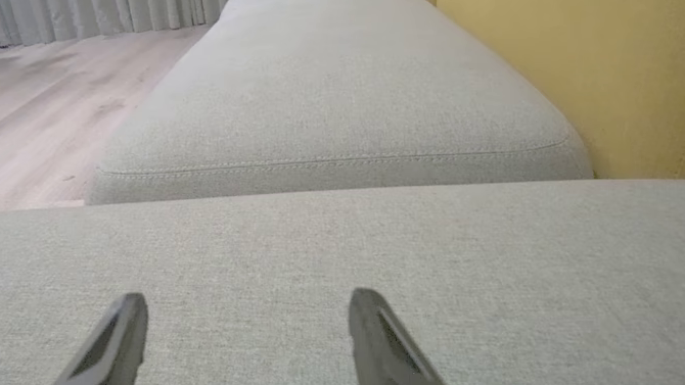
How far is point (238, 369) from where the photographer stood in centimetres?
20.1

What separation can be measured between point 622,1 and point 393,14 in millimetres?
519

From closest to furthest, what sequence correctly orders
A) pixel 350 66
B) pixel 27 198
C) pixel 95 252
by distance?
1. pixel 95 252
2. pixel 350 66
3. pixel 27 198

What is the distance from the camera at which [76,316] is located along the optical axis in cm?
23.0

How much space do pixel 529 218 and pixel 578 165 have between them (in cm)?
26.3

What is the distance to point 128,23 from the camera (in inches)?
134.41

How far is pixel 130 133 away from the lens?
590 mm

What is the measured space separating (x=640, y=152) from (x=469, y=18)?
2.206ft

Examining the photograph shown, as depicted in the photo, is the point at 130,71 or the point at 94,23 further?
the point at 94,23

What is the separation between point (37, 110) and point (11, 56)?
1509 millimetres

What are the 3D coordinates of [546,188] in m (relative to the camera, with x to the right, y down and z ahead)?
(0.141, -0.001, 0.394)

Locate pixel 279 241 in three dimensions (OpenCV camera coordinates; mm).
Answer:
(-38, 29, 303)

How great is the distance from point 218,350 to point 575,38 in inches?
24.55

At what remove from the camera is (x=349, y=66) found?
706 millimetres

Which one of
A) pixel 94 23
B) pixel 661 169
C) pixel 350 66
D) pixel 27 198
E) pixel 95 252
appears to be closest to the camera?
pixel 95 252

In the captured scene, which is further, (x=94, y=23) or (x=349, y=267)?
(x=94, y=23)

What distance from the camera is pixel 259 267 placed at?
0.896 feet

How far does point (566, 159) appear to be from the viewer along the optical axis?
22.00 inches

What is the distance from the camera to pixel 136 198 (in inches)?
20.81

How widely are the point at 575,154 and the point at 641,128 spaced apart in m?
0.061

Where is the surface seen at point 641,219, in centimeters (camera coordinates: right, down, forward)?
(17.5, 1.8, 33.6)

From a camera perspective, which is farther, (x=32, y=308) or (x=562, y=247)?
(x=562, y=247)

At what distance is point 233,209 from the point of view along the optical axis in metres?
0.359
